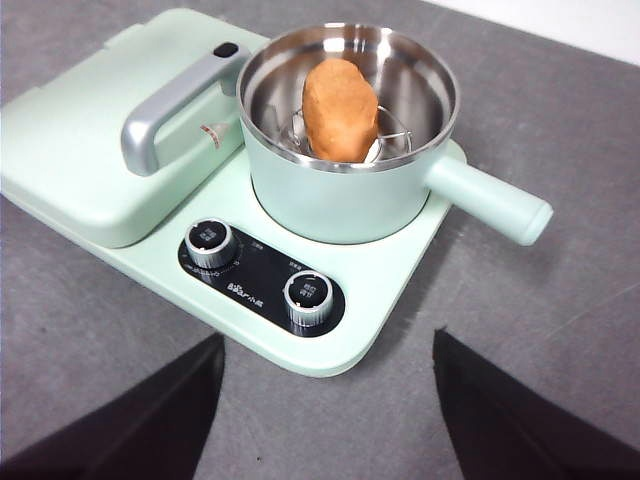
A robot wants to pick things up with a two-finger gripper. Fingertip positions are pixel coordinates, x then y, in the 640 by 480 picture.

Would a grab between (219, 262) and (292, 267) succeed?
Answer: No

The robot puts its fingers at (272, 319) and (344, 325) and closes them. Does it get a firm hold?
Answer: No

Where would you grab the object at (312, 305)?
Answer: [[270, 302], [347, 302]]

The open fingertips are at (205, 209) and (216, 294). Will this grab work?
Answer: Yes

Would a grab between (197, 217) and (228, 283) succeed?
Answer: Yes

